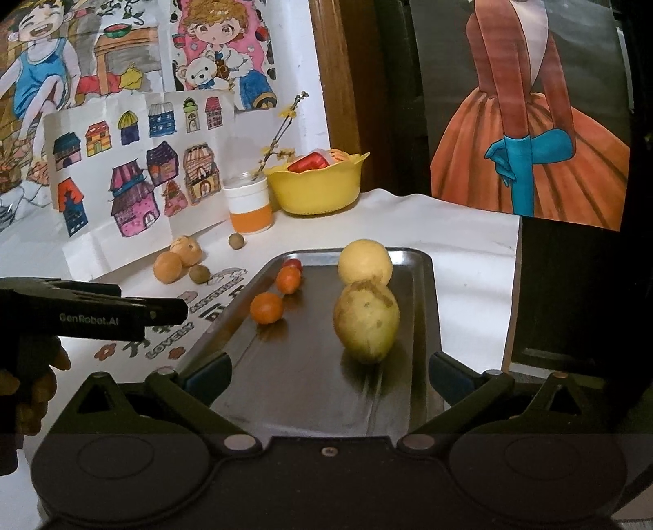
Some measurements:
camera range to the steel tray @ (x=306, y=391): 21.2 cm
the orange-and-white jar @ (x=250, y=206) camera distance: 51.7 cm
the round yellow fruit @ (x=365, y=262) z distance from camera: 29.1 cm
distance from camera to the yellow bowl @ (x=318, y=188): 52.4 cm
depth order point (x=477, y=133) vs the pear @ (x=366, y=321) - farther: Point (x=477, y=133)
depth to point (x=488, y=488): 3.9 cm
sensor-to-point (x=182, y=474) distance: 4.2 cm
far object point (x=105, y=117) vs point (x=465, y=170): Point (x=465, y=170)
